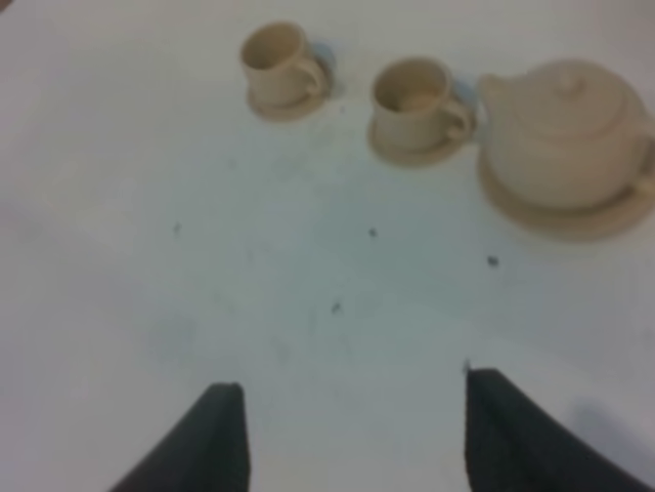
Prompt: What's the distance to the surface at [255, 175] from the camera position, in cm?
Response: That's 46.9cm.

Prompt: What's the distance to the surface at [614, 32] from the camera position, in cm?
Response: That's 44.7cm.

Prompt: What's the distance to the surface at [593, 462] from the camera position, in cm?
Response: That's 8.3cm.

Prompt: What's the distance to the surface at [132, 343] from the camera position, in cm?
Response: That's 42.2cm.

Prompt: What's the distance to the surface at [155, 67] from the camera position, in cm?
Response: That's 56.9cm.

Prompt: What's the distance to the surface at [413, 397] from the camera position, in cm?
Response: That's 35.1cm.

